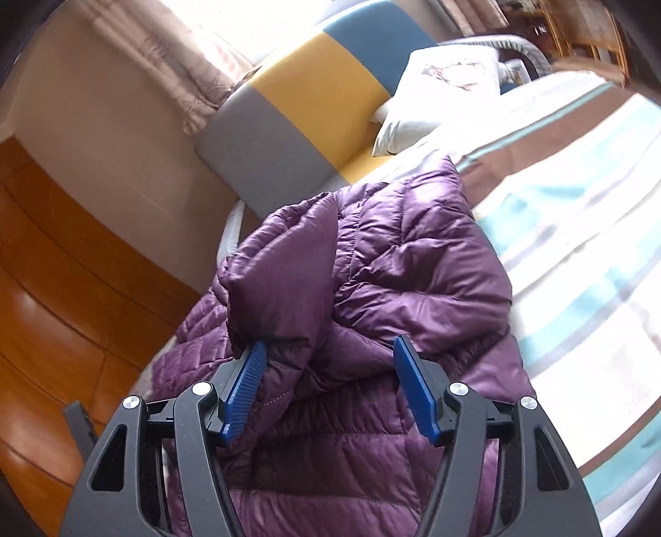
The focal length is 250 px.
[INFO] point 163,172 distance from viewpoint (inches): 42.9
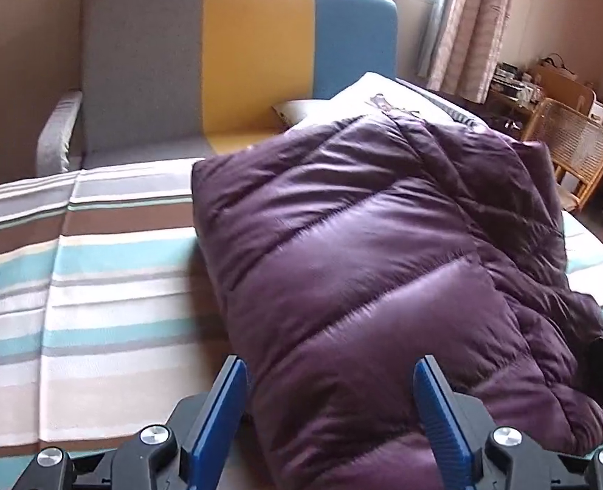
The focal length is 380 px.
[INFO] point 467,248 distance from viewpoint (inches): 7.7
